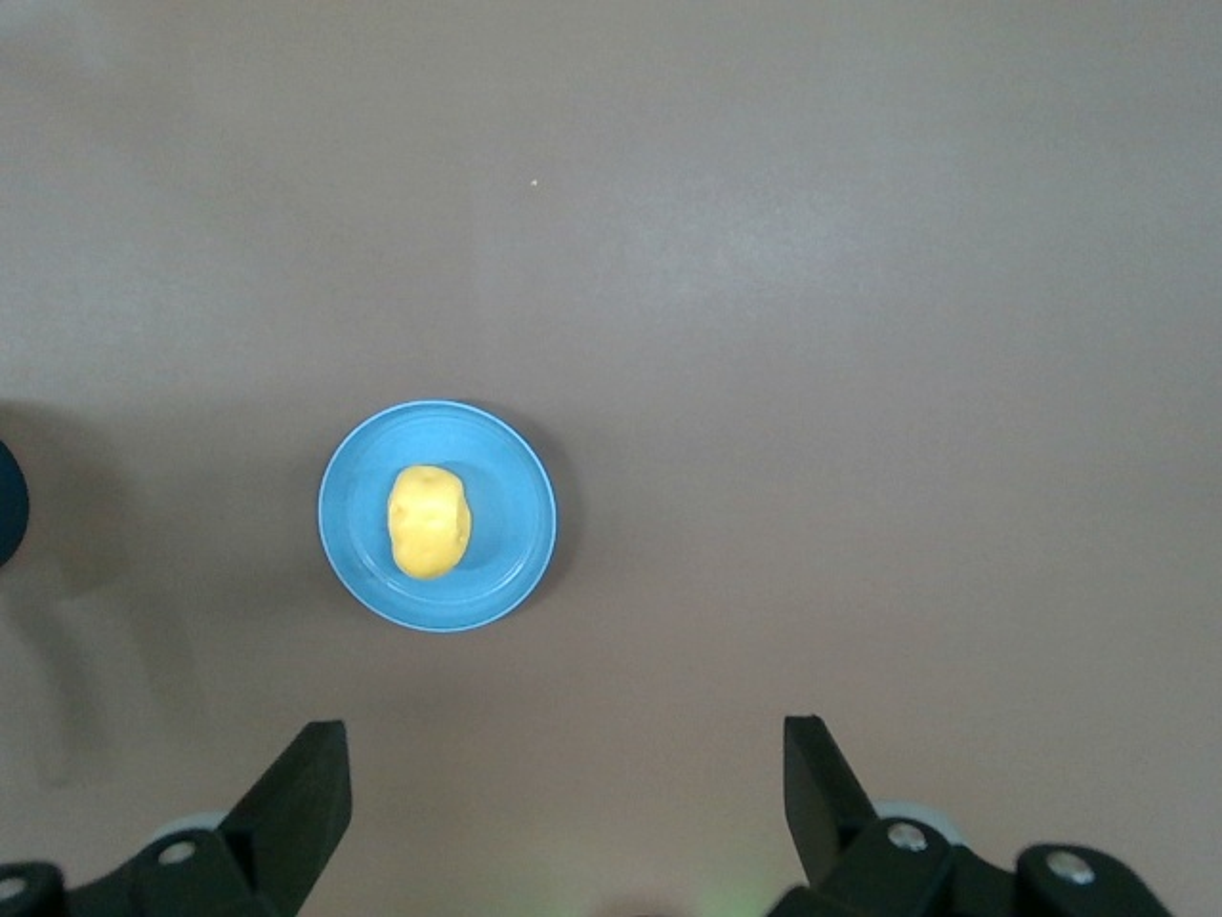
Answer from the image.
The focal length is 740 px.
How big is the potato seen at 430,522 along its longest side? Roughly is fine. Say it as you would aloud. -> nine centimetres
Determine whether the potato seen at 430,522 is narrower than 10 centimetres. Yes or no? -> yes
